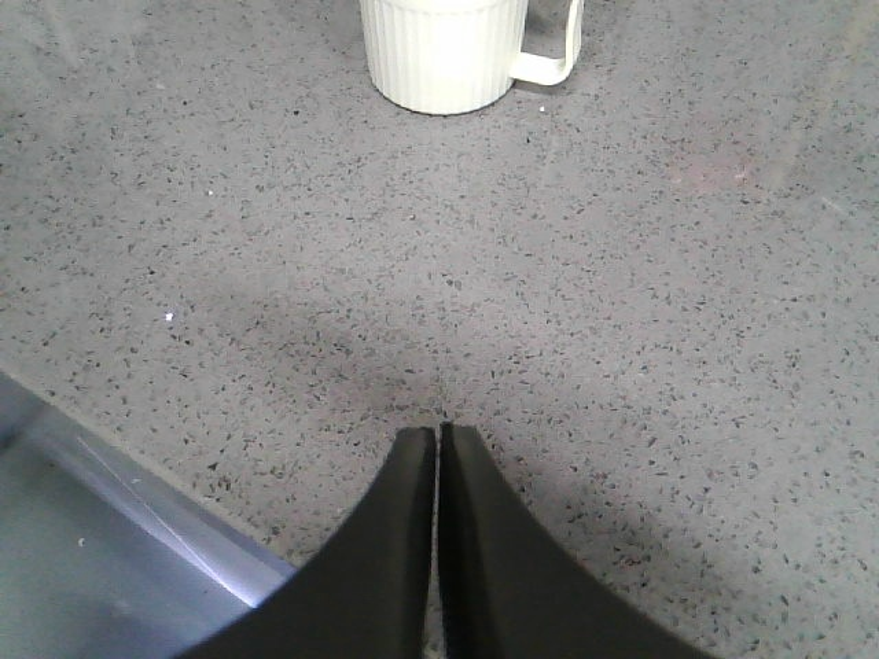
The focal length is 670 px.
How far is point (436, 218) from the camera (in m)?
0.287
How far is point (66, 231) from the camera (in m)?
0.282
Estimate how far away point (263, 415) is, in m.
0.232
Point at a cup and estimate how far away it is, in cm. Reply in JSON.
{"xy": [442, 56], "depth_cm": 29.9}
